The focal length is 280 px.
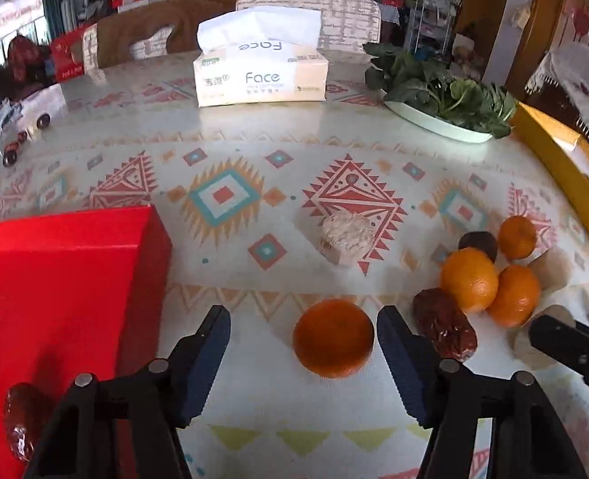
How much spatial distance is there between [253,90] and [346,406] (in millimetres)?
279

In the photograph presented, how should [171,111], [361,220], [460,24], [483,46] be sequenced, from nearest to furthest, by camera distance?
1. [361,220]
2. [171,111]
3. [483,46]
4. [460,24]

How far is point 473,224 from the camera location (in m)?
0.180

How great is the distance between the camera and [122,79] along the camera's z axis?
36.2 cm

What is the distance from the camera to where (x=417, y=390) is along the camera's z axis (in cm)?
6.6

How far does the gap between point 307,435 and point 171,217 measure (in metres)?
0.151

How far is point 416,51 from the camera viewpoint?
2.738 meters

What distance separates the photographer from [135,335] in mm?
98

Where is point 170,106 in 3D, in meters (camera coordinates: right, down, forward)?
(-0.146, -0.155, 0.274)

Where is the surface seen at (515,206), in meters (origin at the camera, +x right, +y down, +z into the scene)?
(0.207, -0.030, 0.198)

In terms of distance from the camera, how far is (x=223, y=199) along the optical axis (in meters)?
0.183

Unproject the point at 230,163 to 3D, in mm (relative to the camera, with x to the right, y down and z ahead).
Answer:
(-51, -59, 207)

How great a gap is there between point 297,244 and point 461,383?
4.66 inches

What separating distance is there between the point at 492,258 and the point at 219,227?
17.2 cm

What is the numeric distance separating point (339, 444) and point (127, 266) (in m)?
0.147

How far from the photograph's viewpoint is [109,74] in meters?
0.401

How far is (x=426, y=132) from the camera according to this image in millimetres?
258

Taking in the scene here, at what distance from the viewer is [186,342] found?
3.30 inches

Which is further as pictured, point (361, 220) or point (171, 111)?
point (171, 111)

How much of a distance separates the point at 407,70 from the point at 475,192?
0.168 meters

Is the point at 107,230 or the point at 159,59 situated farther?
the point at 159,59

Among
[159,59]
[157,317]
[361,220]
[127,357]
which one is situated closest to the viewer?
[127,357]

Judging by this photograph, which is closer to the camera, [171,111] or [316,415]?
[316,415]
